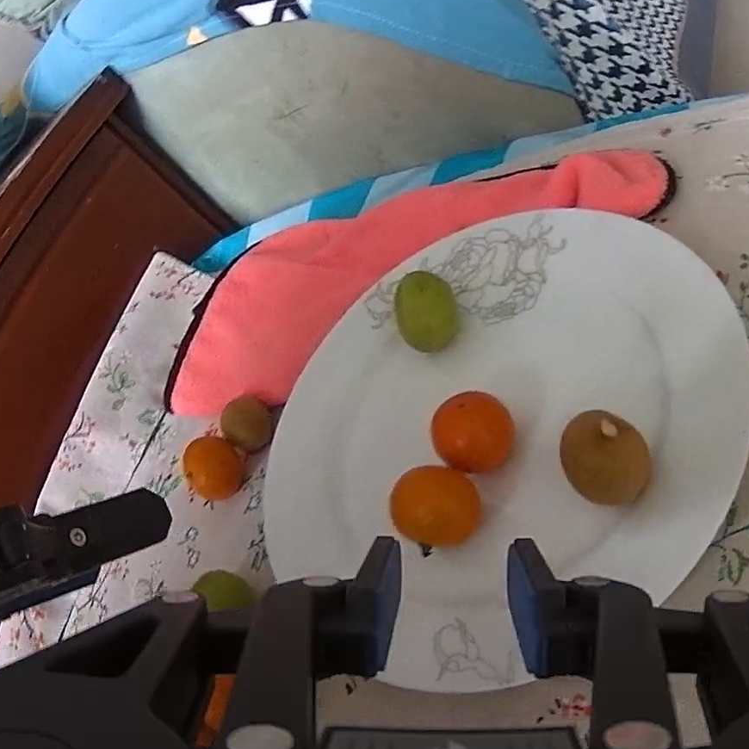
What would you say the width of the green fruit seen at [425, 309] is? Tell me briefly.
The true width of the green fruit seen at [425, 309] is 0.029 meters.
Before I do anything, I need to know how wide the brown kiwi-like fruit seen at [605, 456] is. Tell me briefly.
The brown kiwi-like fruit seen at [605, 456] is roughly 0.029 meters across.
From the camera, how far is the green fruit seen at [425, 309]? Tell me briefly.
The green fruit seen at [425, 309] lies at roughly 0.268 meters from the camera.
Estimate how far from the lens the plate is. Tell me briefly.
The camera sees the plate at a depth of 0.208 meters.
